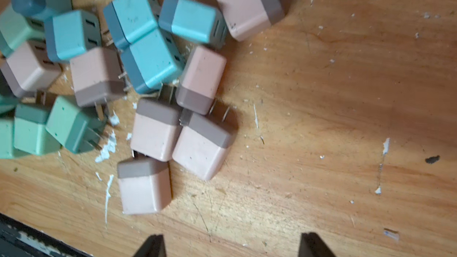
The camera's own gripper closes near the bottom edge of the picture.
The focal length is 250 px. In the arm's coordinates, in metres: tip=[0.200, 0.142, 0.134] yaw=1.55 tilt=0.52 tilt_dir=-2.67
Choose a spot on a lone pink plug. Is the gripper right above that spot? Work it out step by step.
Lone pink plug: pixel (145, 185)
Spot straight below the gripper: (270, 167)
Error right in the image ≈ -0.110 m
Error up in the image ≈ -0.016 m
Image right, in the arm's axes = (cos(yaw), sin(yaw)) = (cos(1.55), sin(1.55)) = (0.021, 1.000)
Image up, in the arm's axes = (-sin(yaw), cos(yaw)) = (-1.000, 0.021)
Move = error right × image right + error up × image up = -0.110 × (0.021, 1.000) + (-0.016) × (-1.000, 0.021) = (0.014, -0.110) m
Goal = tip + move = (0.200, 0.142) + (0.014, -0.110) = (0.214, 0.032) m
Length of the move = √(0.014² + (-0.110)²) = 0.111 m
Lined up (within 0.02 m)? 0.111 ≥ 0.02, so no
